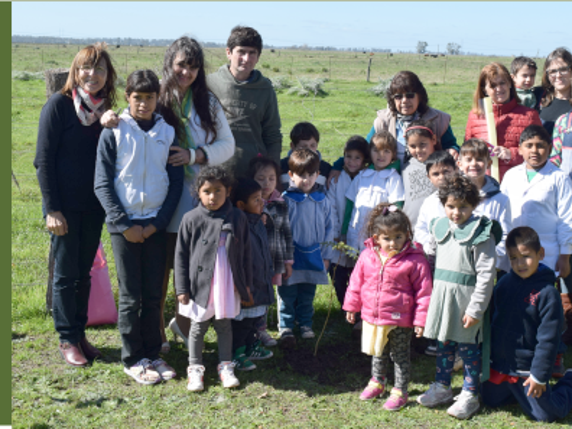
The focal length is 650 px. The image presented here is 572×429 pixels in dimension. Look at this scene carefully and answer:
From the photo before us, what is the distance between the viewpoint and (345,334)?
17.4 ft

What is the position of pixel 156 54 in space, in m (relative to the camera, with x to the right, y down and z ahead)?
(-10.93, -13.59, 56.03)

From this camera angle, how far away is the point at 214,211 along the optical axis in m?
4.18

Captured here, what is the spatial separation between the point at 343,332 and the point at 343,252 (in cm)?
81

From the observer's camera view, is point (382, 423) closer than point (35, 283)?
Yes

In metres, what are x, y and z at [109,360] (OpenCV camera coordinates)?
(-1.27, 1.05, 4.77)

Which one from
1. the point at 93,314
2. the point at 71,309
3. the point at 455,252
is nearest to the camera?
the point at 455,252

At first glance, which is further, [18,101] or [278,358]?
[18,101]

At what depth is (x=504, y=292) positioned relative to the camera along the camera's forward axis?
3.91 meters

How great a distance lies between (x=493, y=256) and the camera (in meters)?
3.75

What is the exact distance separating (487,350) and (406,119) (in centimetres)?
180

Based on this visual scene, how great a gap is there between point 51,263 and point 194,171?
5.26 feet

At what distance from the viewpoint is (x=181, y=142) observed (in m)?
4.42

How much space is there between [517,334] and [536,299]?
0.25 metres

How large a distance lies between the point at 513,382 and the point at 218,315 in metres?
1.87

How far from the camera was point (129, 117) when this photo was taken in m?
4.11

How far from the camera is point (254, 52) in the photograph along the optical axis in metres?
4.74

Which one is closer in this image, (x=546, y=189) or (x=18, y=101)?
(x=546, y=189)

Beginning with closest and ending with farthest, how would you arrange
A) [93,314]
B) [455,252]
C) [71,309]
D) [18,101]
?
[455,252]
[71,309]
[93,314]
[18,101]

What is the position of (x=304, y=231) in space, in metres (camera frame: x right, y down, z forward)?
(0.13, 0.13, 4.79)

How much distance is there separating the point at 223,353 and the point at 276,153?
164cm

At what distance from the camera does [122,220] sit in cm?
406

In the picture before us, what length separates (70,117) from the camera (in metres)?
4.17
